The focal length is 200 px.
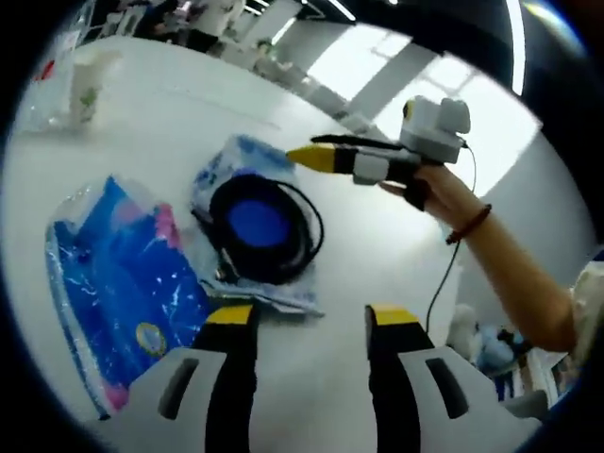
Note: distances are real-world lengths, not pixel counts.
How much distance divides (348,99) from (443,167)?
3284 mm

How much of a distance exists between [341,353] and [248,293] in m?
0.105

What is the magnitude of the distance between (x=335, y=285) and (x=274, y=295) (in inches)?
3.66

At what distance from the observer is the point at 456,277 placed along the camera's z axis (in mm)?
729

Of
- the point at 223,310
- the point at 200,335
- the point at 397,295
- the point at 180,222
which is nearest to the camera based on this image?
the point at 200,335

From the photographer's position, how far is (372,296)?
0.768 ft

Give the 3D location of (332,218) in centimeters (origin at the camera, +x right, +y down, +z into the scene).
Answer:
(3.4, -0.5, 29.6)

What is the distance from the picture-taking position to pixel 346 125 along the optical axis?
1259mm

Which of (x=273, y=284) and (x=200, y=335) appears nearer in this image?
(x=200, y=335)

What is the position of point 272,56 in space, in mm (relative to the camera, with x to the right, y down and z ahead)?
(-579, -2566, 2284)

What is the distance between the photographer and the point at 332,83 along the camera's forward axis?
304.6cm

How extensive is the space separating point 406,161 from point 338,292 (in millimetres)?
154

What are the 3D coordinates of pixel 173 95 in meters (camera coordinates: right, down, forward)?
(-0.231, -0.213, 0.229)

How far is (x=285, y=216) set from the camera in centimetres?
19.7

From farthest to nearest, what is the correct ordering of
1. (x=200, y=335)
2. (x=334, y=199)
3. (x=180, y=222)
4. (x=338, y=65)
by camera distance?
(x=338, y=65), (x=334, y=199), (x=180, y=222), (x=200, y=335)

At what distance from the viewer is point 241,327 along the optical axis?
83 mm

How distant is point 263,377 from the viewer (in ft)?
0.327

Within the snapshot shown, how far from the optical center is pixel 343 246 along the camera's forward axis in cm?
26.5

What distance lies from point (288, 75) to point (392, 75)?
5.033 ft

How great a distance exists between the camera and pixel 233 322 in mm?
86

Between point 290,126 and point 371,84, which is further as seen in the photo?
point 371,84

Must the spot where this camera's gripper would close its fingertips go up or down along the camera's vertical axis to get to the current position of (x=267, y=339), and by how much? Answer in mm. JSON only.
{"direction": "down", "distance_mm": 33}

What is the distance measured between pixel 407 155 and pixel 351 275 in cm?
15.3

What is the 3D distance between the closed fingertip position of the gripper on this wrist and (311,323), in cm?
4.8

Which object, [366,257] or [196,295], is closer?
[196,295]

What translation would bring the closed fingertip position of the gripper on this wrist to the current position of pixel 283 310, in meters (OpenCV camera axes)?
(-0.015, 0.010, 0.002)

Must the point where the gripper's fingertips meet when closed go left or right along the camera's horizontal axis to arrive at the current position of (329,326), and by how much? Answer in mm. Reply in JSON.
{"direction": "right", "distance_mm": 21}
